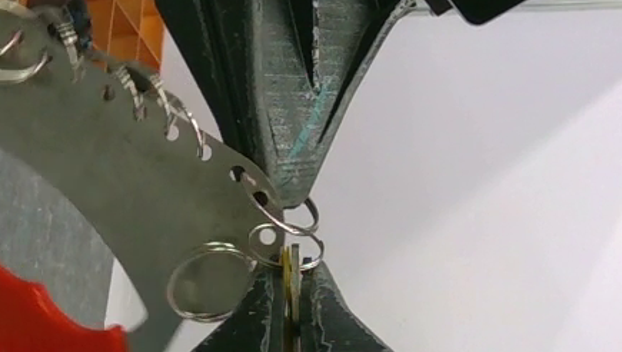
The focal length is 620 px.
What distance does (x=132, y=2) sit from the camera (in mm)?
816

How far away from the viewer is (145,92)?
15.6cm

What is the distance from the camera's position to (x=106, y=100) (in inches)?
6.06

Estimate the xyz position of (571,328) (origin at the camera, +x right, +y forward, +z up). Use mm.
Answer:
(333, 786, -195)

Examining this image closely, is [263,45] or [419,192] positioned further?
[419,192]

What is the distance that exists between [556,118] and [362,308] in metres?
0.397

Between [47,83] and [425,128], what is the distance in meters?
0.798

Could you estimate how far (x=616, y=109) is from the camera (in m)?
0.899

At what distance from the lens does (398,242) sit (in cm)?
85.0

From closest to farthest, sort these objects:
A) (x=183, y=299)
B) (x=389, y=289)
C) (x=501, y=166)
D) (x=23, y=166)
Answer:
(x=183, y=299), (x=23, y=166), (x=389, y=289), (x=501, y=166)

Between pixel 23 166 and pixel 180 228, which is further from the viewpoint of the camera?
pixel 23 166

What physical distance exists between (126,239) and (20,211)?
52.8cm

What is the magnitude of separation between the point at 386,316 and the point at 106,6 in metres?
0.521

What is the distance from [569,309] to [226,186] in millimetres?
754

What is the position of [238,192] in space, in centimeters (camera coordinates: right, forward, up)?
(-1.8, 15.3, -0.4)

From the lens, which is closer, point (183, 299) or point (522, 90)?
point (183, 299)

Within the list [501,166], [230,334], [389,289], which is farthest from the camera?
[501,166]

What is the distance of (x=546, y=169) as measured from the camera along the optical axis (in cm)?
87.4

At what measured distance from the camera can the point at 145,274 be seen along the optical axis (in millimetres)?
152

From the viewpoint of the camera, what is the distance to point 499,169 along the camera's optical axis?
0.881 metres

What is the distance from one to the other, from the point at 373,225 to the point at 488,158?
19.3cm

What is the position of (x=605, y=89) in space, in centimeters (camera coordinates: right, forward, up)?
(43.1, 91.3, 12.6)

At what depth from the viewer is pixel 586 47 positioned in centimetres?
94.3
